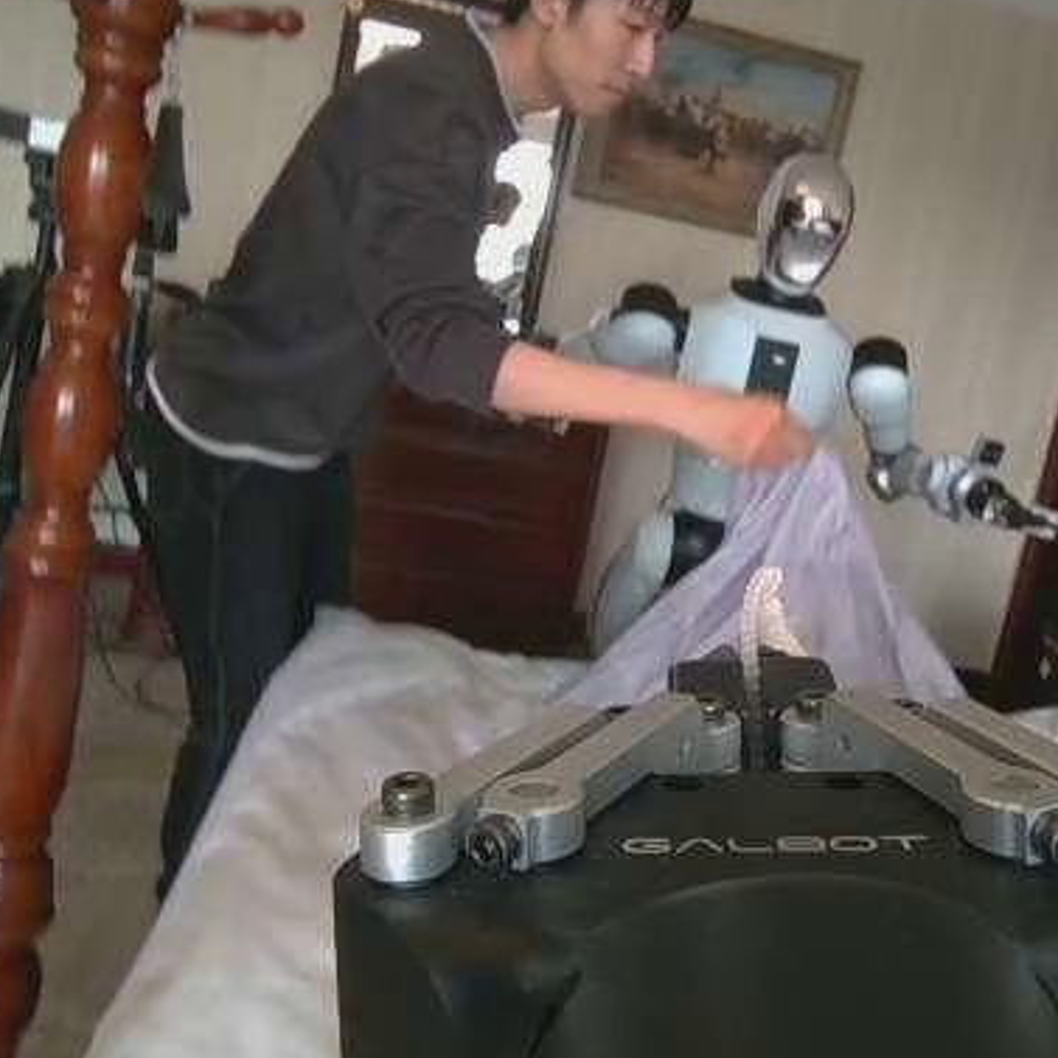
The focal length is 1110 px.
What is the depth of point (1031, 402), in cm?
379.2
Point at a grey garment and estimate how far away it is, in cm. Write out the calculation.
Location: (304, 318)
Edge pixels: (269, 452), (507, 108)
Apparent size = √((507 - 269)² + (452 - 108)²) = 418 px
Physical size ≈ 52.6 cm
Distance = focal length · physical size / apparent size = 1110 · 52.6 / 418 = 139.7 cm
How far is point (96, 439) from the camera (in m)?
1.047
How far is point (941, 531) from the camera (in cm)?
382.1
